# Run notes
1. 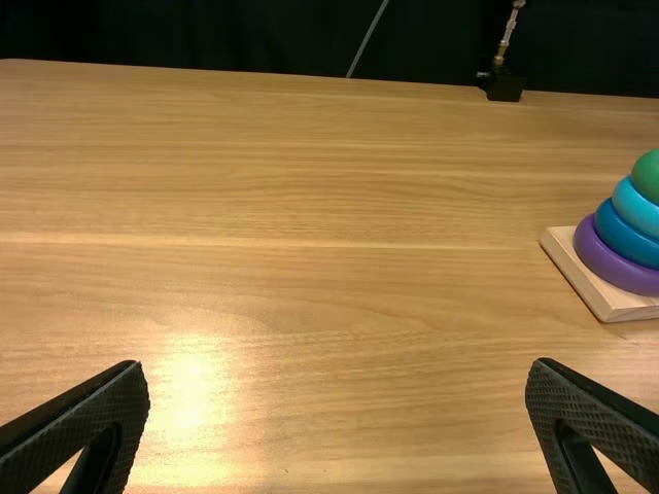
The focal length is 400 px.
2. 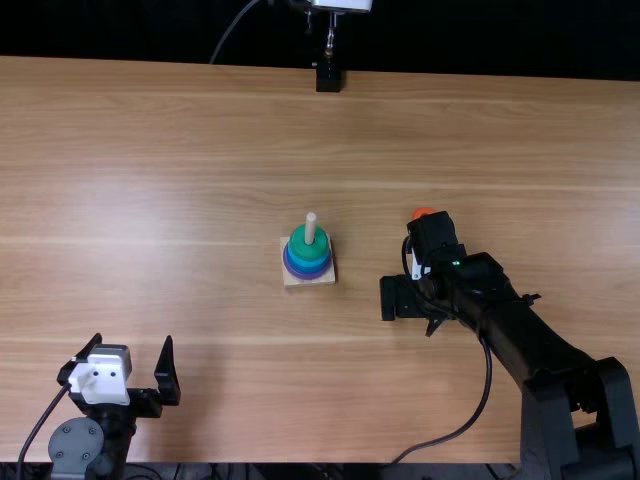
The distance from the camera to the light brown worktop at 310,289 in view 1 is 279 mm.
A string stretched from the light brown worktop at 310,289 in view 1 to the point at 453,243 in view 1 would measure 128 mm.
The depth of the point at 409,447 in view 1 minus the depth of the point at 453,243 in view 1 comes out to -123 mm.
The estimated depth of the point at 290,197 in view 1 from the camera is 356 mm.
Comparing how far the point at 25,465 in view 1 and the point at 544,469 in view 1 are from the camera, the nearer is the point at 25,465 in view 1.
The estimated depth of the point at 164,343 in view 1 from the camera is 239 mm.
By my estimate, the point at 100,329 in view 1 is 243 mm from the camera.
